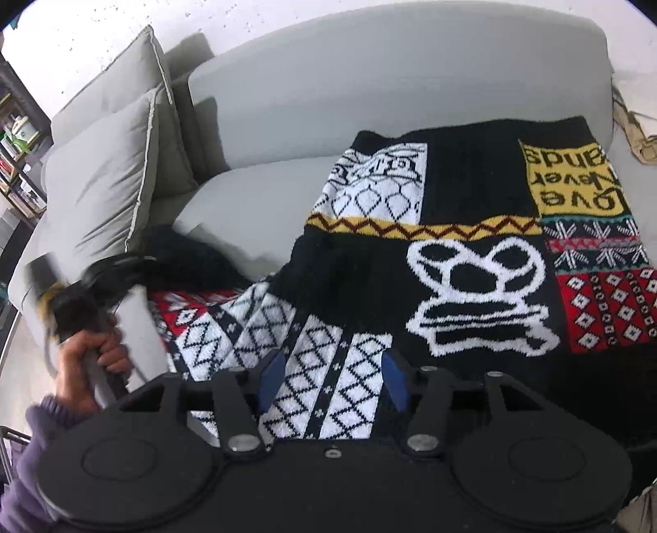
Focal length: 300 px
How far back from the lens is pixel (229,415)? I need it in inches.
Roughly 2.6 in from the viewpoint.
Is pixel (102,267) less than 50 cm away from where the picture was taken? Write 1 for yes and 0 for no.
1
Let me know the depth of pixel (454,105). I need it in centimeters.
Close to 41.6 cm.
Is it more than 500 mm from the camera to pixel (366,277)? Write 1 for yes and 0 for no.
0
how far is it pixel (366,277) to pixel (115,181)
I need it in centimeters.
Roughly 55.3 cm.
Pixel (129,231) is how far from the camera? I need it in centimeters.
52.5 cm from the camera.
